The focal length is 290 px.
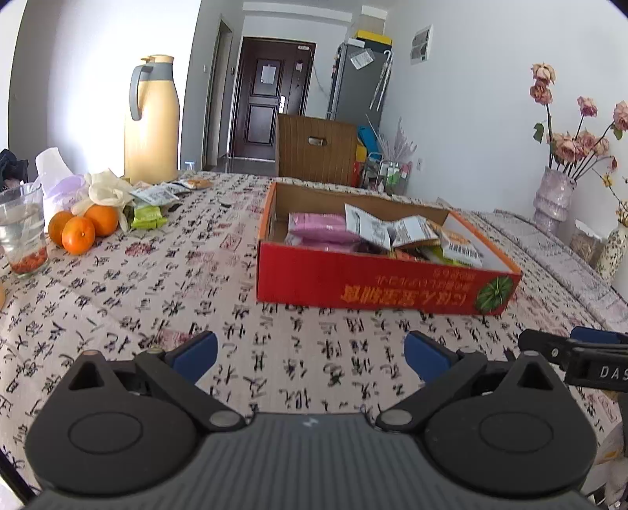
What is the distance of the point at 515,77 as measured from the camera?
2.995ft

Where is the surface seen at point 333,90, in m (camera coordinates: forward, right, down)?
(2.802, 0.242, -1.864)

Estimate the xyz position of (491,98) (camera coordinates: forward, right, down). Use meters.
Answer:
(1.125, 0.922, -0.837)

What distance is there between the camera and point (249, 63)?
3880 millimetres

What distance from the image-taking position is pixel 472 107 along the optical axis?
1.296 metres

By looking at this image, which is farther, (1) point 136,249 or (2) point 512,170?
(2) point 512,170

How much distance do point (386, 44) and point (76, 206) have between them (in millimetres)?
3407

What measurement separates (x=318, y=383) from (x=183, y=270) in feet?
0.681

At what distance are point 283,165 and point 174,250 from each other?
37.27 inches

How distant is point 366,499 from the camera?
0.036m

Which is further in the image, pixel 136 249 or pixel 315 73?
pixel 315 73

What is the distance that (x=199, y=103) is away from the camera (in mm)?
2709

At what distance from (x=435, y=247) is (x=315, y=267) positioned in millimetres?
184

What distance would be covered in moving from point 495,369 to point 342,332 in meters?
0.205

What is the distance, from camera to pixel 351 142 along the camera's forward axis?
129.4 cm

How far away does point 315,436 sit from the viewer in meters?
0.053

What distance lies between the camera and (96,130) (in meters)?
2.195

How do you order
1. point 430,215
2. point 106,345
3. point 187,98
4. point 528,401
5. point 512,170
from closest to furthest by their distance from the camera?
1. point 528,401
2. point 106,345
3. point 430,215
4. point 512,170
5. point 187,98

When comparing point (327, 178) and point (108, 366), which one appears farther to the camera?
point (327, 178)

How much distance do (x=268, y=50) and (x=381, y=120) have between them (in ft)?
8.358

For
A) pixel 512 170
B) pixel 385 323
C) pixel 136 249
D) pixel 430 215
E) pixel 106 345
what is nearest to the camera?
pixel 106 345

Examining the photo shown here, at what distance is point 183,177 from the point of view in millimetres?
653

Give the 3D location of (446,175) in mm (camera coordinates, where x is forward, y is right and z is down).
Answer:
(1610, 825, -523)
